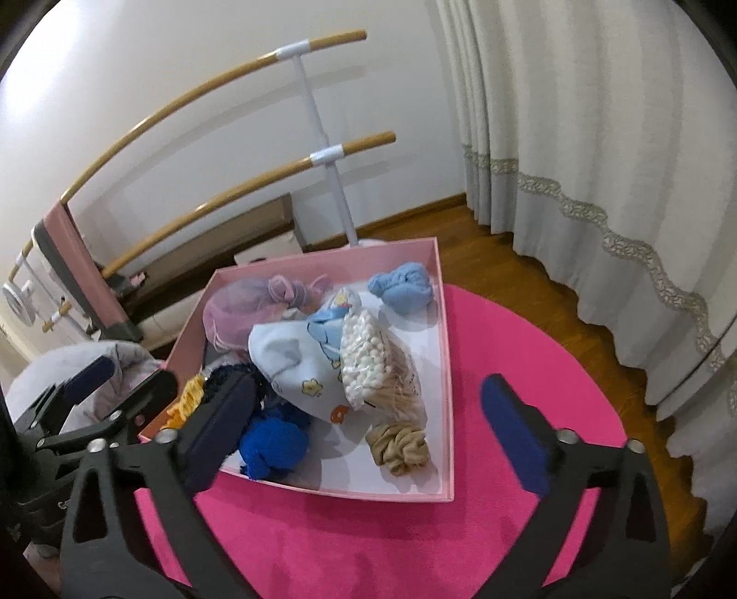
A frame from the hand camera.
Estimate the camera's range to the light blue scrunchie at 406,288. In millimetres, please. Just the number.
265
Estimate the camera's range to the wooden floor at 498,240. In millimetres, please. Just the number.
1421
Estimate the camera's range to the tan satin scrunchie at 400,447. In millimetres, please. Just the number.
172
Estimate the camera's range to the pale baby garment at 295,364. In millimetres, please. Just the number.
192
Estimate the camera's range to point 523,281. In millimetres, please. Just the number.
1189
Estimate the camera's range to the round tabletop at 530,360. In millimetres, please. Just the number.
220
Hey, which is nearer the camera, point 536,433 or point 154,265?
point 536,433
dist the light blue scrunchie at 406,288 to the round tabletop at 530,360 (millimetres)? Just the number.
134
